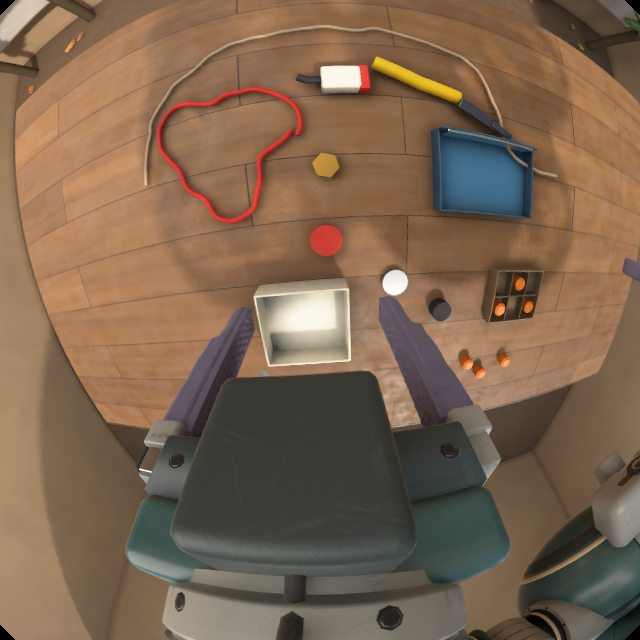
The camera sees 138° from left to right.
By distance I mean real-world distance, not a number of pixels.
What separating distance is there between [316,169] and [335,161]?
2.7 centimetres

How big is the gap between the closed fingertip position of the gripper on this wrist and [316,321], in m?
0.25

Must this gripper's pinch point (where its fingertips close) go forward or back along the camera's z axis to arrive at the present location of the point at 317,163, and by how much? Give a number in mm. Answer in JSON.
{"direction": "forward", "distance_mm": 136}

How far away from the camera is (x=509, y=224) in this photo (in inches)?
13.68

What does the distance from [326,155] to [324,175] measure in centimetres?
2.8

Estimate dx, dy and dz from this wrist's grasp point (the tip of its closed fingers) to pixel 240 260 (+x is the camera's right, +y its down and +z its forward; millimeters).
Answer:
(-115, -84, 207)

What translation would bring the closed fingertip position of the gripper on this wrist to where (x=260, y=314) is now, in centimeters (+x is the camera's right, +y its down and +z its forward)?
(-8.3, -0.4, 20.8)

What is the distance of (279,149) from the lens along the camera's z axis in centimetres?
30.4

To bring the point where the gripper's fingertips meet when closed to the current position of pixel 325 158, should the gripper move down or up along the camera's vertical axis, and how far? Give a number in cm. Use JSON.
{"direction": "up", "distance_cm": 20.5}

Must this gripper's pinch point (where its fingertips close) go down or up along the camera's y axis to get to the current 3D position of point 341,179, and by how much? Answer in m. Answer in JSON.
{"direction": "up", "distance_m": 0.186}

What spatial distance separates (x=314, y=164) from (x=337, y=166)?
30 millimetres

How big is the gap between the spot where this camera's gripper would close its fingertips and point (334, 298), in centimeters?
23.7

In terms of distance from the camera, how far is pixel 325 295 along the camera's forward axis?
1.314ft

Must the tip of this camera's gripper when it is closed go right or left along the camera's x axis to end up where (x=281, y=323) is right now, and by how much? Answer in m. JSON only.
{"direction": "left", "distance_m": 0.058}

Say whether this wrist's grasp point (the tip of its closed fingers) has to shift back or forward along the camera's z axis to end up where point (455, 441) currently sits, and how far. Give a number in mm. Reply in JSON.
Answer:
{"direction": "back", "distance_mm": 114}

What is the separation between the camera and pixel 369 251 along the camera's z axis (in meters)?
0.37

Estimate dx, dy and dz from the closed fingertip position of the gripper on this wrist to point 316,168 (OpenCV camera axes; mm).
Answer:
(-2, -193, 139)

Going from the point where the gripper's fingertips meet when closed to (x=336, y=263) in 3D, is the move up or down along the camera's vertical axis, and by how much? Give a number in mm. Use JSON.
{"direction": "up", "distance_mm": 78}

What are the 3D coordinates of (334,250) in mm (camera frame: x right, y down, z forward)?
(20, -96, 361)

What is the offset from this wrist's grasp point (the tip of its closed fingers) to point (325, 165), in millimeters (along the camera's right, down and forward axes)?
(10, -197, 138)
